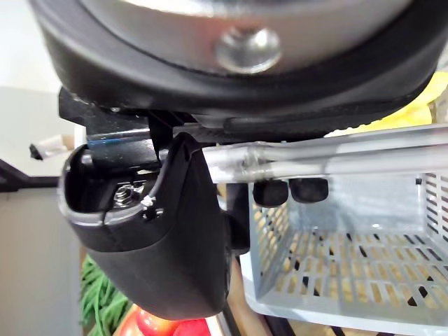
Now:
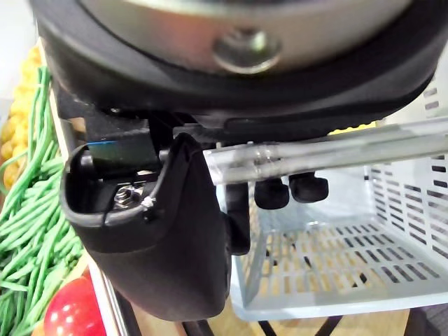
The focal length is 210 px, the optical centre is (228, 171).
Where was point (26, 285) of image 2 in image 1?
hidden
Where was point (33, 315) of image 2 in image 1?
hidden
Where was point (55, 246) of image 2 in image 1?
hidden
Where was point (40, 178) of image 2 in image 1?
hidden
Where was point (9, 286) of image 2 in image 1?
hidden
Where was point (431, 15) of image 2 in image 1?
on the gripper
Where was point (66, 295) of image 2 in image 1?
hidden
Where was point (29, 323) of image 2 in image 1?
hidden
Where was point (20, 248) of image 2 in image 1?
hidden
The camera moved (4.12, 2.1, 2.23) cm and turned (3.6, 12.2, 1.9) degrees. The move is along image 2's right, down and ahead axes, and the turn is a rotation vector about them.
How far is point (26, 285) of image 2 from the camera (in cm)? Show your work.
Same point in image 1: hidden, so can't triangulate
Depth by eye ~ 31.0 cm
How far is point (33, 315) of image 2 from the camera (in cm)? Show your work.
Same point in image 1: hidden, so can't triangulate
Depth by eye ~ 27.5 cm
